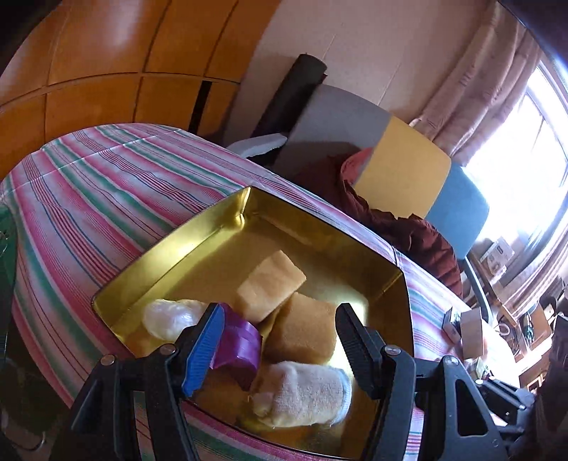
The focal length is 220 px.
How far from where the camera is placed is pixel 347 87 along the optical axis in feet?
3.000

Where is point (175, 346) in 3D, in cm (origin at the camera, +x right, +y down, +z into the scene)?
(-4.2, 4.1, 7.5)

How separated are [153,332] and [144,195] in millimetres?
239

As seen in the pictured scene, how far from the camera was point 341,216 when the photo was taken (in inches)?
18.51

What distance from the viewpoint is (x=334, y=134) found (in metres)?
0.869

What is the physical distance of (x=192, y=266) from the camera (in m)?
0.234

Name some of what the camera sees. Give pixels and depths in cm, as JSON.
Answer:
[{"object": "sock", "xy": [305, 394], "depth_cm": 13.0}]

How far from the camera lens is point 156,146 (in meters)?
0.419

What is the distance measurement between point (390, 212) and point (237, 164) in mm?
701

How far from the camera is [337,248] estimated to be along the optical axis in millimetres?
322

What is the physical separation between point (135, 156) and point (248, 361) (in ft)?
1.462

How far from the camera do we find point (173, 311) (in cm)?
14.5

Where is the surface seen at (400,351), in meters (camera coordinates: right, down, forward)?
(0.048, 0.041, 0.069)

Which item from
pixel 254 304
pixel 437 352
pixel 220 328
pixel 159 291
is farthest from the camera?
pixel 437 352

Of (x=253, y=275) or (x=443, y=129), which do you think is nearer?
(x=253, y=275)

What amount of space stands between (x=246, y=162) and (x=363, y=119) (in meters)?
0.673

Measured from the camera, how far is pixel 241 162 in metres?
0.491

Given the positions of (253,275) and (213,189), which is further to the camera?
(213,189)
